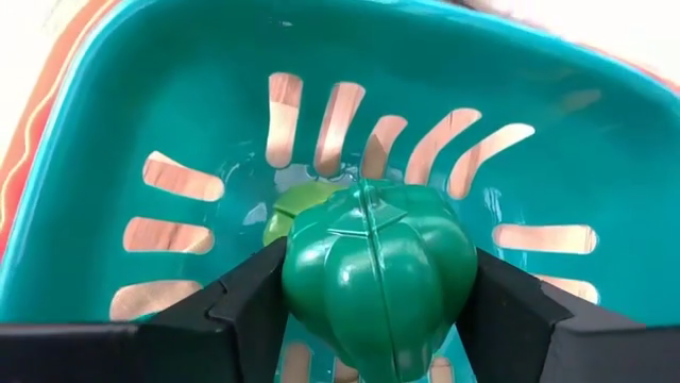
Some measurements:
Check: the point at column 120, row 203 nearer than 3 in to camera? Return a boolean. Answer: False
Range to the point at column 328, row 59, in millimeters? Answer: Around 120 mm
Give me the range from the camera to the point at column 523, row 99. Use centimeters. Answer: Around 13.1 cm
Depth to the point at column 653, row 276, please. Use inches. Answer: Around 5.4 in
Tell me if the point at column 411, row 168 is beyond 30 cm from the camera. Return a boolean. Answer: False
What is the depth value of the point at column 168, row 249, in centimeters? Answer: Around 16.2 cm
